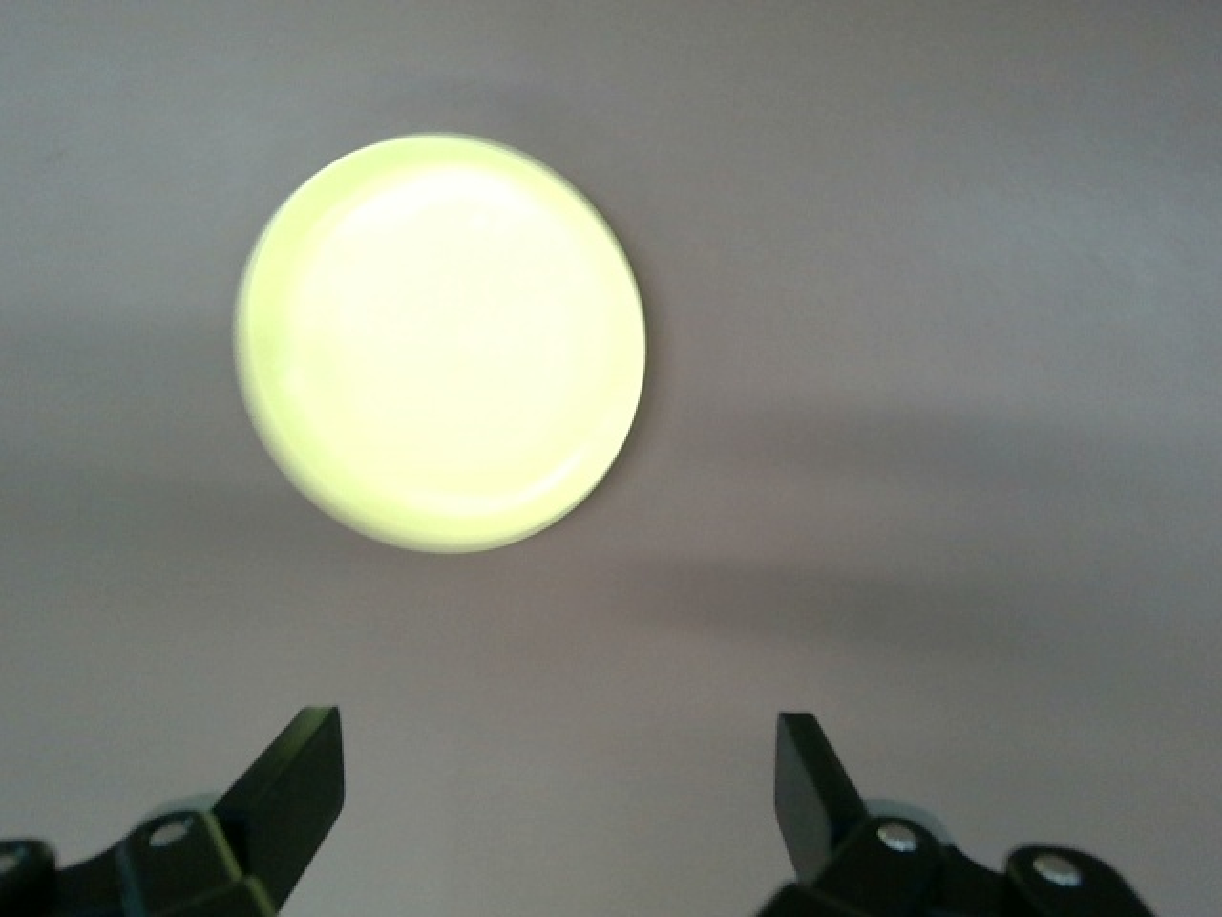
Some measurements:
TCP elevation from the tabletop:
20.4 centimeters
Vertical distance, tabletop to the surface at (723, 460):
0.0 centimeters
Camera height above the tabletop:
35.0 centimeters
